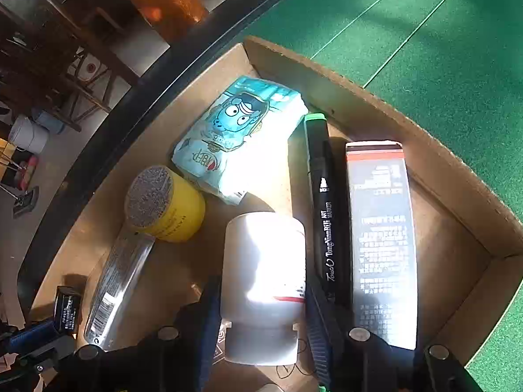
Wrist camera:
Tell me how far it is between the white bottle at (265, 245) and the cardboard box at (474, 249).
I'd say 11.2 centimetres.

Depth reading at the cardboard box at (474, 249)?
Depth: 10.9 centimetres.

How broad is the white bottle at (265, 245)?
Around 3.2 centimetres, I'd say.

What's the z-distance of the white bottle at (265, 245) from the camera?
9.9 centimetres.

